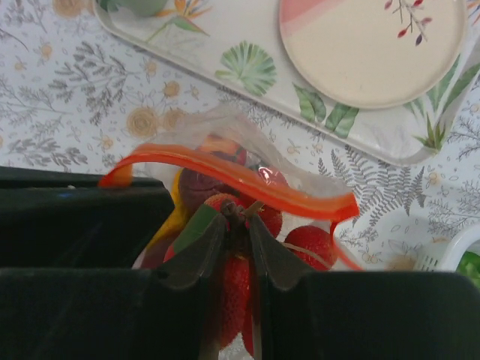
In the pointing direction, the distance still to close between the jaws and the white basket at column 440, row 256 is 1.3 inches.
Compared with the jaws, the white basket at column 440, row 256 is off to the right.
